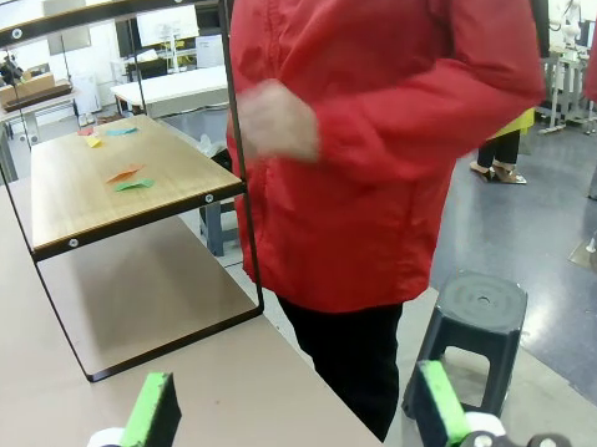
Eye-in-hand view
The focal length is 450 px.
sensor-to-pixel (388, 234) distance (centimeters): 59.5
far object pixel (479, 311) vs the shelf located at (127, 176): pixel (479, 311)
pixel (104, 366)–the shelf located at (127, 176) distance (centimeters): 20.8
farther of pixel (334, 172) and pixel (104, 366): pixel (334, 172)
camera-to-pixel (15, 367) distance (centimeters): 42.3
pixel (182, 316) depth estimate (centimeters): 50.2
